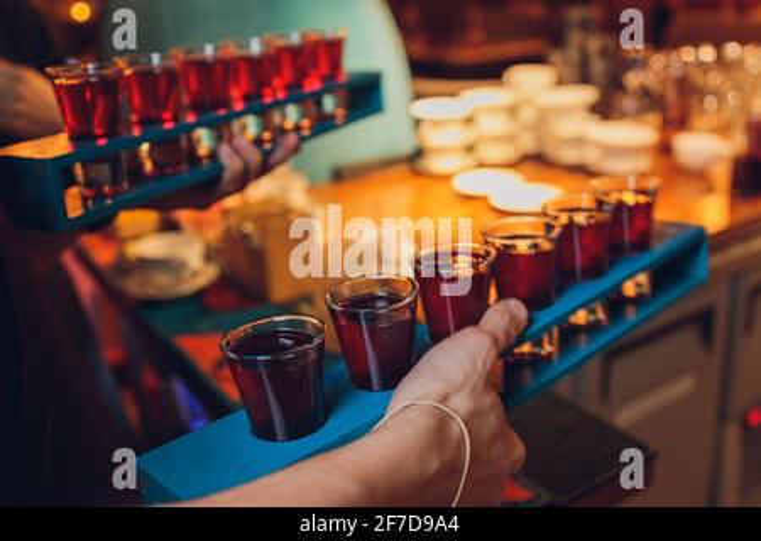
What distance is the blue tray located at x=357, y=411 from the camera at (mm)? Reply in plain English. The distance from the camera to the blue tray located at x=357, y=411 is 825 mm.
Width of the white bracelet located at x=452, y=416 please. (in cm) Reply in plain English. To grasp the white bracelet located at x=452, y=416, the gripper must open about 5.4 cm.
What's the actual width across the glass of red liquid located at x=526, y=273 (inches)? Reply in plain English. A gripper closing on the glass of red liquid located at x=526, y=273 needs an opening of about 1.7 in.
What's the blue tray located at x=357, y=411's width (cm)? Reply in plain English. A gripper closing on the blue tray located at x=357, y=411 needs an opening of about 7.5 cm.
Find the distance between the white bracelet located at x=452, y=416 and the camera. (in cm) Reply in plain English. The depth of the white bracelet located at x=452, y=416 is 78.3 cm.
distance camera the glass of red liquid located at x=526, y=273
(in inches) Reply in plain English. The glass of red liquid located at x=526, y=273 has a depth from the camera of 36.1 in.
